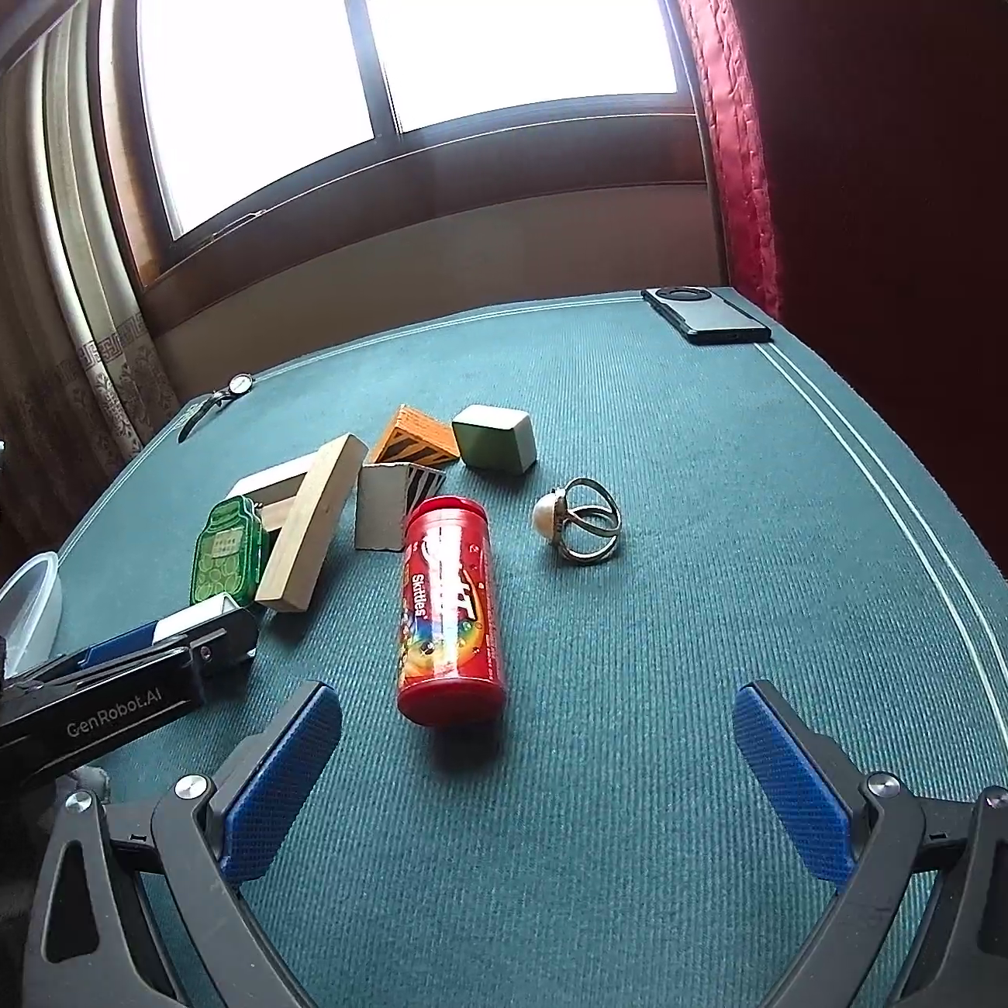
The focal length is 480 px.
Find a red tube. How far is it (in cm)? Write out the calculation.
Pixel: (450, 613)
Edge pixels: (401, 612), (495, 612)
Size in pixels = 495 - 401 = 94 px
Physical size: about 3.2 cm
Distance from the camera = focal length * physical size / size in pixels = 480 * 3.2 / 94 = 16.3 cm
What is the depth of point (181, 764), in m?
0.148
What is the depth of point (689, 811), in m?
0.120
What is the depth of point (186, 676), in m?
0.135
